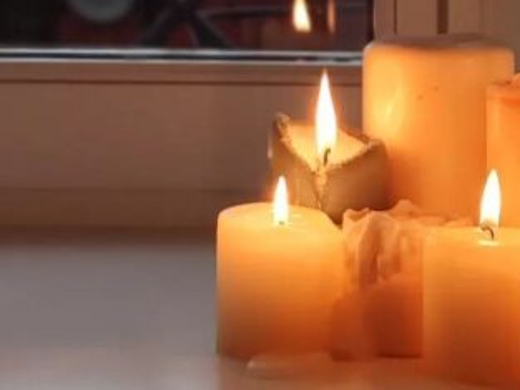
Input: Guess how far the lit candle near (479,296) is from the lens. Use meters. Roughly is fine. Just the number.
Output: 1.7
